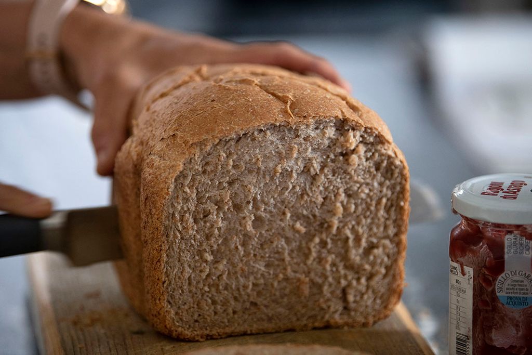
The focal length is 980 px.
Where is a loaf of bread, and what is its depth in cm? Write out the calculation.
Position in the image: (259, 205)
Opposite edges: (116, 167), (403, 245)
Apparent size = √((403 − 116)² + (245 − 167)²) = 297 px
True size ≈ 14.5 cm
Distance = focal length × true size / apparent size = 980 × 14.5 / 297 = 47.8 cm
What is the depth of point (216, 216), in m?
0.46
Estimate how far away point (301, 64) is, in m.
0.57
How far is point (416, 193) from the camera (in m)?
0.54
